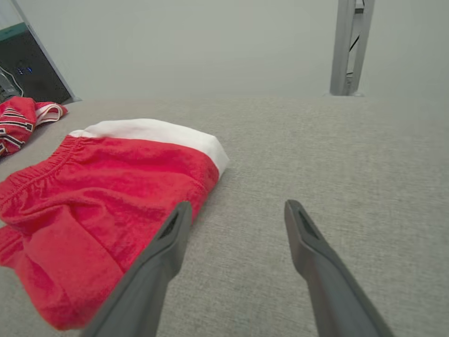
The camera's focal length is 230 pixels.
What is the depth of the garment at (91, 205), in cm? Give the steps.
True size ≈ 14.4 cm
Endpoints: (19, 277), (174, 124)
Size in the image = √((174 - 19)² + (277 - 124)²) = 218 px
Distance = focal length · true size / size in the image = 230 · 14.4 / 218 = 15.2 cm
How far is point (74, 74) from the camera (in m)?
0.844
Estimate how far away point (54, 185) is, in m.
0.186
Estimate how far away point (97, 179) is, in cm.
18.2
